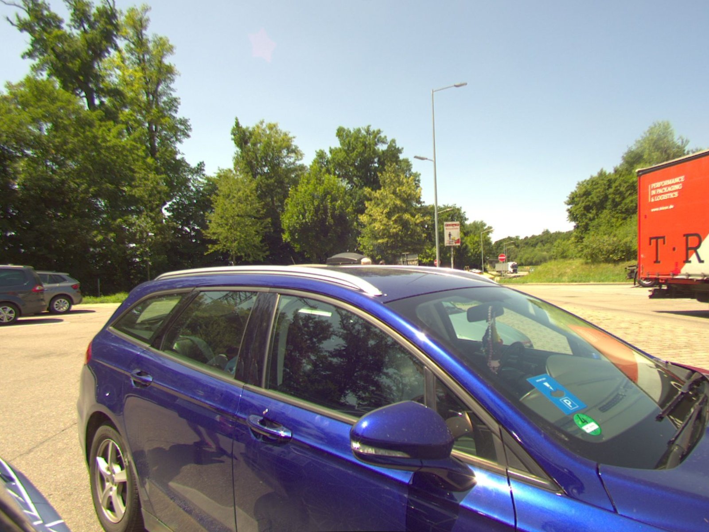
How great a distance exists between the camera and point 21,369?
707cm

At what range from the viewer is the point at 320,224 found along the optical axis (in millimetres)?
34634

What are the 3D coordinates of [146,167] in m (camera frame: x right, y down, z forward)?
(-14.71, -6.78, 31.84)

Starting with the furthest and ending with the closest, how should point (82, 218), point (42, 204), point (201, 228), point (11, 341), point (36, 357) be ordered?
1. point (201, 228)
2. point (82, 218)
3. point (42, 204)
4. point (11, 341)
5. point (36, 357)

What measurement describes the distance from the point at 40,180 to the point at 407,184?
764 inches

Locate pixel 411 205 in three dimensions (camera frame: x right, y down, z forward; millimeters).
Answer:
(3164, -3265, 24249)

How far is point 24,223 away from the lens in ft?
79.3

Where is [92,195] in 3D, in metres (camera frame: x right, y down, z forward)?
(-14.60, -3.83, 25.23)

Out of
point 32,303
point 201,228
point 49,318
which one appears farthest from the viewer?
point 201,228

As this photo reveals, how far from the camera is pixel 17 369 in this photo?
7.06 metres

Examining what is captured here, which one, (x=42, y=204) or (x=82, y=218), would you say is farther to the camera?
(x=82, y=218)

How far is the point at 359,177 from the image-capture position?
7165cm

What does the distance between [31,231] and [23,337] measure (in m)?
20.5

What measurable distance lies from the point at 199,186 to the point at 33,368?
115ft

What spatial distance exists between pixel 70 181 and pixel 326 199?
17227 millimetres

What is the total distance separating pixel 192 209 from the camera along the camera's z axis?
3842cm

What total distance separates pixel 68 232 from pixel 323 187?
17.7 metres

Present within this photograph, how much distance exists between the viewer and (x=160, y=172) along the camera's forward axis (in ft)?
117

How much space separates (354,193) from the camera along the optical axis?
69.0 m

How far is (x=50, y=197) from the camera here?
25.4 m

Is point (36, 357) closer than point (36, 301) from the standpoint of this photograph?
Yes

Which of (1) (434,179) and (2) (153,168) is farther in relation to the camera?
(2) (153,168)

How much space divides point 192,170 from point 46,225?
19.9 metres
